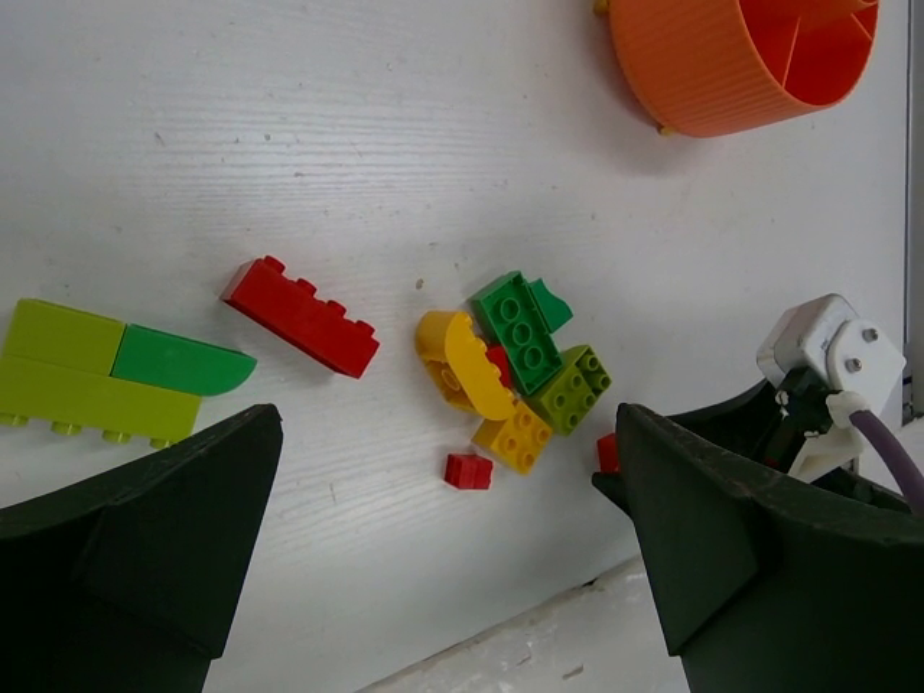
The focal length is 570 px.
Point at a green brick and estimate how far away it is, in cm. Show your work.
Pixel: (162, 360)
Opposite edges: (178, 390), (190, 339)
Apparent size = sqrt((190 - 178)**2 + (390 - 339)**2) = 52 px
Real size ~ 1.9 cm
Distance from the camera = focal length * real size / apparent size = 570 * 1.9 / 52 = 20.8 cm
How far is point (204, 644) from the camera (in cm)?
10.9
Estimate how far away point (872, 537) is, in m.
0.058
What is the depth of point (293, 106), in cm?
25.3
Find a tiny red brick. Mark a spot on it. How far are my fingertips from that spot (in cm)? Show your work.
Where the fingertips would meet: at (443, 416), depth ~ 14.9 cm
Tiny red brick: at (467, 469), depth ~ 30.1 cm
Ahead = object depth - fingertip depth = 30.1 - 14.9 = 15.2 cm
Right of the fingertips ~ 0.6 cm
Down from the fingertips ~ 4.5 cm
Straight-line distance = sqrt(ahead**2 + right**2 + down**2) = sqrt(15.2**2 + 0.6**2 + 4.5**2) = 15.9 cm
